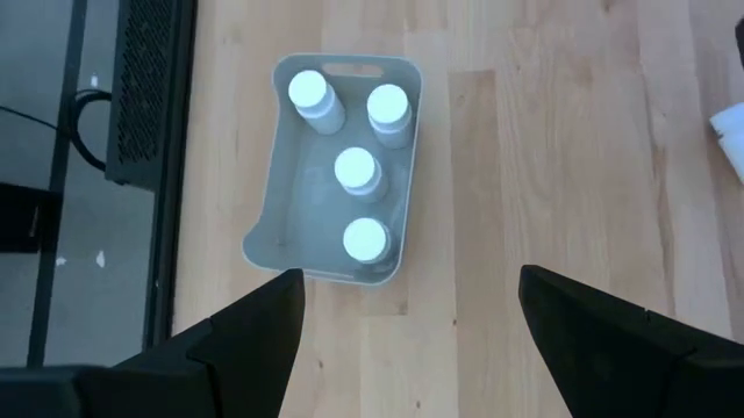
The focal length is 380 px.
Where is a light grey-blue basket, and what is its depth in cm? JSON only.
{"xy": [305, 221], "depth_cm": 39.6}
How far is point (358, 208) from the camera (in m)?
0.390
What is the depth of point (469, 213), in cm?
37.3
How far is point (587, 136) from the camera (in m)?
0.367
